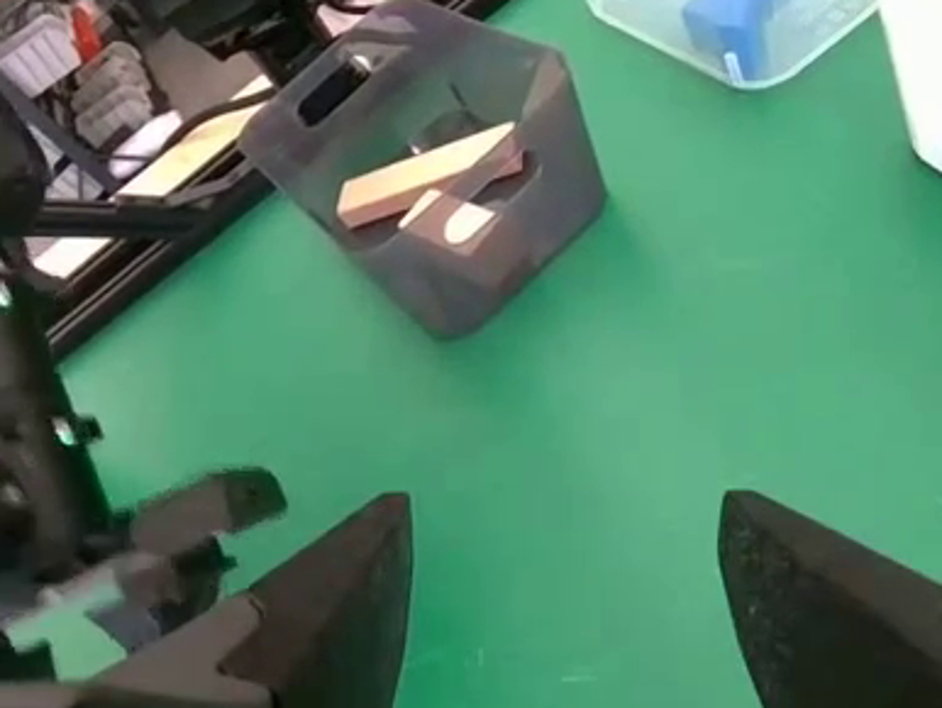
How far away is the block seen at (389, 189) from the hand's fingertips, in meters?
0.39 m.

